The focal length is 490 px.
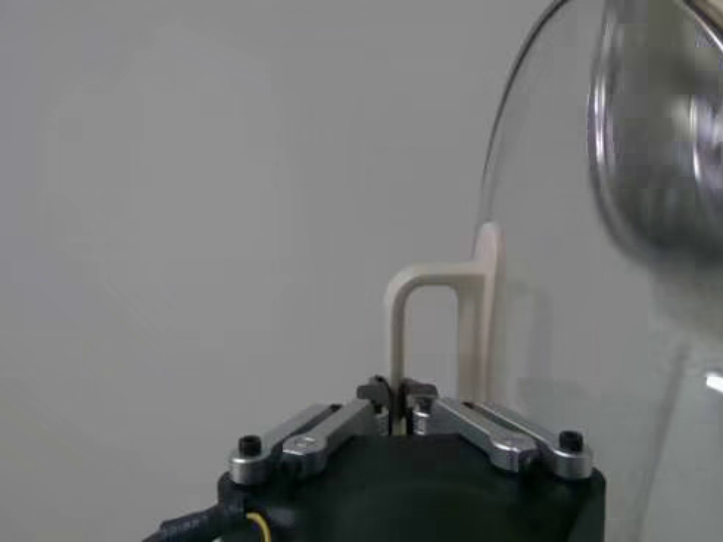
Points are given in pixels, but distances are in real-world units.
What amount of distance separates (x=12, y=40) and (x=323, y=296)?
0.42 m

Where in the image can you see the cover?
(660, 265)

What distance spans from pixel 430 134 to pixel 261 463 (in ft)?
1.40

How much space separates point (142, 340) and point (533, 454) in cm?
51.3

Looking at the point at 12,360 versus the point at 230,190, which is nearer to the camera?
the point at 230,190

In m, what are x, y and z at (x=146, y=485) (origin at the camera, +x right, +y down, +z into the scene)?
(-0.266, 0.265, 0.596)

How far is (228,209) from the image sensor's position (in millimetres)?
527

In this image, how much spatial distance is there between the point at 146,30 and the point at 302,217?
0.25m

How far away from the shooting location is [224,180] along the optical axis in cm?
52.1

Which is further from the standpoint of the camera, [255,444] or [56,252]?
[56,252]

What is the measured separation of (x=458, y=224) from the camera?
52.4 centimetres

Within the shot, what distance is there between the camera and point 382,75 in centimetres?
49.9

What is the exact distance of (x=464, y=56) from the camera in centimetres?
49.2

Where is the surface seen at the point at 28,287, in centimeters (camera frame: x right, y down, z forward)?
(-37.9, 1.9, 55.3)

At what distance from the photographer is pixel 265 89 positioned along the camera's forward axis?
0.50m

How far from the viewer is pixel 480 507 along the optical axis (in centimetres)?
12.6

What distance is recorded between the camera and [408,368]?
559 millimetres

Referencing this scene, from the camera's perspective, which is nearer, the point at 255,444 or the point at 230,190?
the point at 255,444
